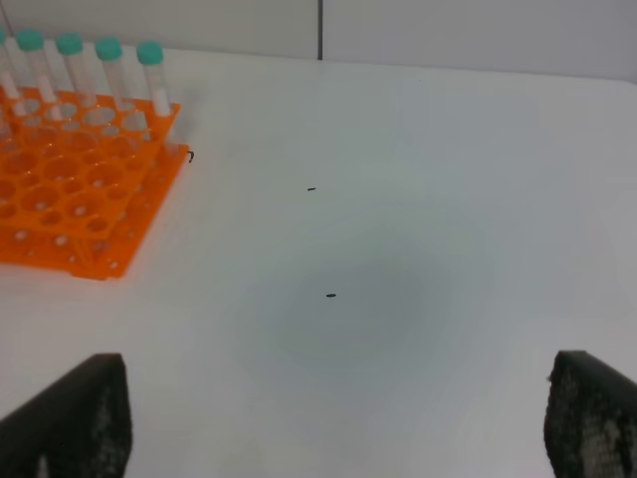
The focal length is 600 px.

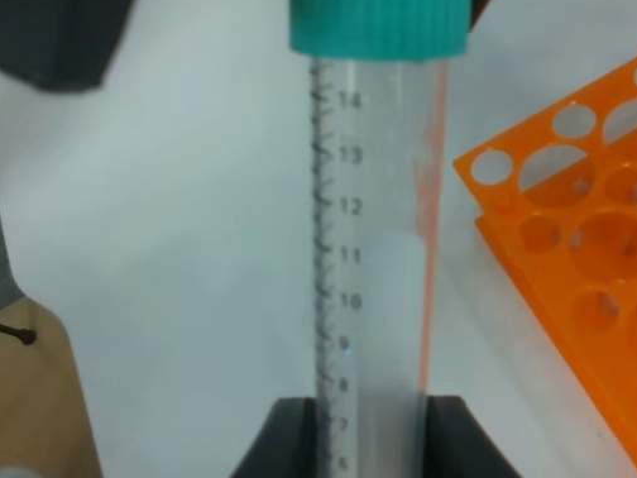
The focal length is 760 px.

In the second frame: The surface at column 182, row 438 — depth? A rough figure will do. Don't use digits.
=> fourteen inches
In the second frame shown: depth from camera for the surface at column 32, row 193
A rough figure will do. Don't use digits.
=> seventeen inches
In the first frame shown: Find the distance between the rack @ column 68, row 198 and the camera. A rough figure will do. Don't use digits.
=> nineteen inches
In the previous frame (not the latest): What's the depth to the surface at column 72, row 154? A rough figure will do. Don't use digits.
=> twenty inches
